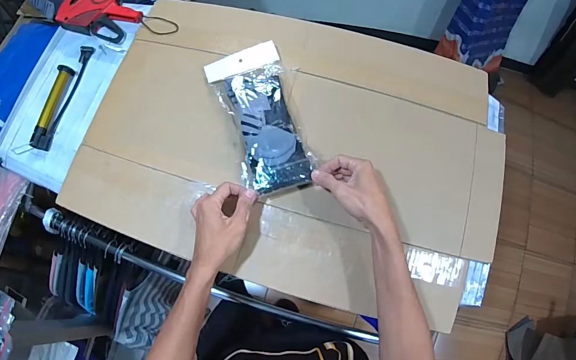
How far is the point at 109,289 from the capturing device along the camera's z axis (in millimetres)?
789

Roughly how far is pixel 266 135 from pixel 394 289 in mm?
301

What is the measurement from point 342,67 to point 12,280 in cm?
115.5

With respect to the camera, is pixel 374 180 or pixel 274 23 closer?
pixel 374 180

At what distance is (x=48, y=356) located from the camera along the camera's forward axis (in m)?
0.614

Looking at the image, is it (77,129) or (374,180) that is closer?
(374,180)

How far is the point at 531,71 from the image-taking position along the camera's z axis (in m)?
1.657

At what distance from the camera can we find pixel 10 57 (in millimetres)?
786

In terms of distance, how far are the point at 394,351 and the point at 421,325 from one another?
0.049m

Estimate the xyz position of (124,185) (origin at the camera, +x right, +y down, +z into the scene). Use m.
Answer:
(-0.286, 0.012, 0.593)

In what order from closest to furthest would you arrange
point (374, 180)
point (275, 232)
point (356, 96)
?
1. point (374, 180)
2. point (275, 232)
3. point (356, 96)

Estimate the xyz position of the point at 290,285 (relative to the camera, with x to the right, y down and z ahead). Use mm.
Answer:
(7, 162, 542)

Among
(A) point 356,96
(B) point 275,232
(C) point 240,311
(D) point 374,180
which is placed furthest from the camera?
(C) point 240,311

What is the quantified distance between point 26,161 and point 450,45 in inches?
63.82

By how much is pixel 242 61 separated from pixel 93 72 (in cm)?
32.8

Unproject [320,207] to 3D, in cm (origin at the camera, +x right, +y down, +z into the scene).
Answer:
(5.3, 4.5, 58.7)

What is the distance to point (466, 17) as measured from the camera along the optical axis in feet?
4.227

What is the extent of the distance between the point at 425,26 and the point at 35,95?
5.769 feet

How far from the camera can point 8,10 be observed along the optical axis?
4.317ft

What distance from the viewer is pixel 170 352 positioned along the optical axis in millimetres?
431

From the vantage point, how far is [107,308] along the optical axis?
79.4cm

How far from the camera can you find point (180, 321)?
447 mm
